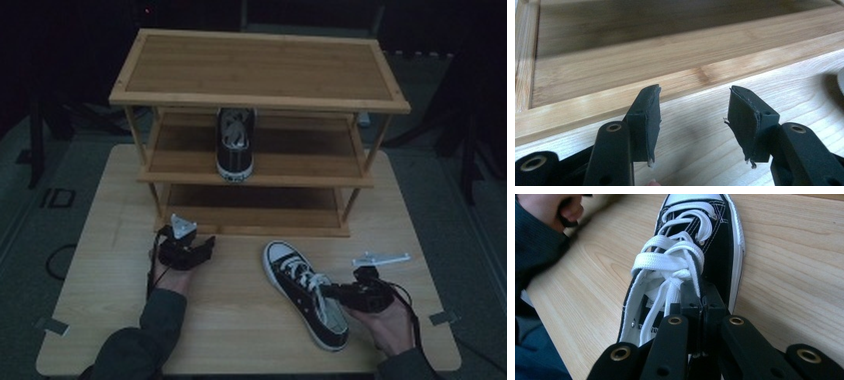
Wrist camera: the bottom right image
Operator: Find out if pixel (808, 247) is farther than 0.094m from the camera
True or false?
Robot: True
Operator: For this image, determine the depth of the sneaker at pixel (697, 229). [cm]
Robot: 14.9cm
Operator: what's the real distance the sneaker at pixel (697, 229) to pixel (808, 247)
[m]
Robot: 0.101m
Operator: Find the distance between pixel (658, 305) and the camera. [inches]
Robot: 4.6in
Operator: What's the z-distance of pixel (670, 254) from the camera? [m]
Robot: 0.112m
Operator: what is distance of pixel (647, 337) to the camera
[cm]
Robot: 11.6cm
